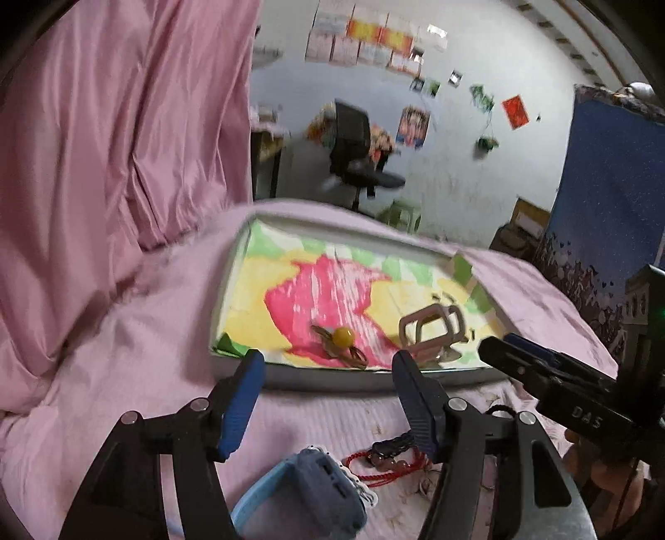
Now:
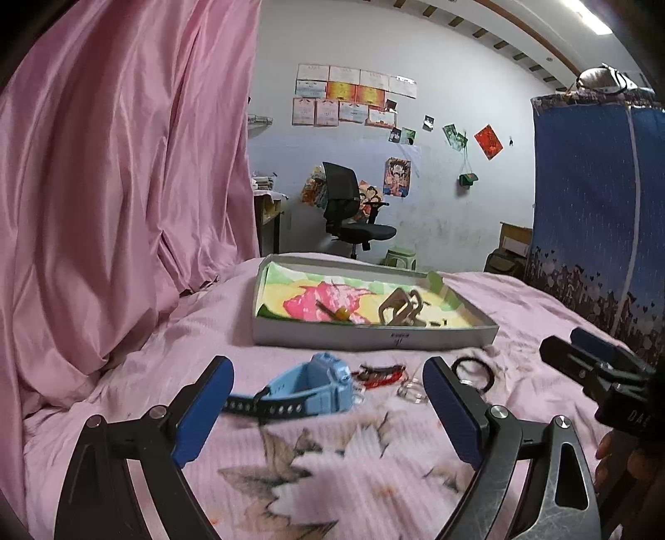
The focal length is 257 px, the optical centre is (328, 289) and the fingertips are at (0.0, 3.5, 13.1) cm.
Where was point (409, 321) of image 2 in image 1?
[443, 355]
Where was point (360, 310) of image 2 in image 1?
[372, 310]
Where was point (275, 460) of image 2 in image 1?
out of view
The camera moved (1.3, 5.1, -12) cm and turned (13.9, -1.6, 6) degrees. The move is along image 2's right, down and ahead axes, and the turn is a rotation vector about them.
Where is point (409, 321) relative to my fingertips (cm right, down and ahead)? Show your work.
Match in image 1: (443, 355)
Lens distortion: small
Corrected for the turn = (443, 355) rotated by (-13.9, 1.6, -6) degrees = (474, 414)
Parallax in y = 414 − 321 = 93 px
Pixels from centre = 414 − 289 = 125 px
Depth = (focal length × move down − pixels from centre × move ahead) ÷ parallax = (257 × 5.1 − 125 × (-12)) ÷ 93 = (1310.7 − (-1500)) ÷ 93 = 2810.7 ÷ 93 = 30.2 cm
Right of the camera ≈ 9.9 cm
Down from the camera ≈ 4.0 cm
From the fingertips = (right, down, depth) − fingertips = (9.9, 4.0, 30.2) − (0.0, 3.5, 13.1) = (9.9, 0.5, 17.1) cm
Between the fingers? no
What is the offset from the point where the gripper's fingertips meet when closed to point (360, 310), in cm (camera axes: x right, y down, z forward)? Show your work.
Match in image 1: (372, 310)
Lens distortion: small
Corrected for the turn = (372, 310) rotated by (-13.9, 1.6, -6) degrees = (387, 370)
Parallax in y = 370 − 310 = 60 px
Pixels from centre = 370 − 289 = 81 px
Depth = (focal length × move down − pixels from centre × move ahead) ÷ parallax = (257 × 5.1 − 81 × (-12)) ÷ 60 = (1310.7 − (-972)) ÷ 60 = 2282.7 ÷ 60 = 38.0 cm
Right of the camera ≈ 4.9 cm
Down from the camera ≈ 3.2 cm
From the fingertips = (right, down, depth) − fingertips = (4.9, 3.2, 38.0) − (0.0, 3.5, 13.1) = (4.9, -0.3, 24.9) cm
Between the fingers? no
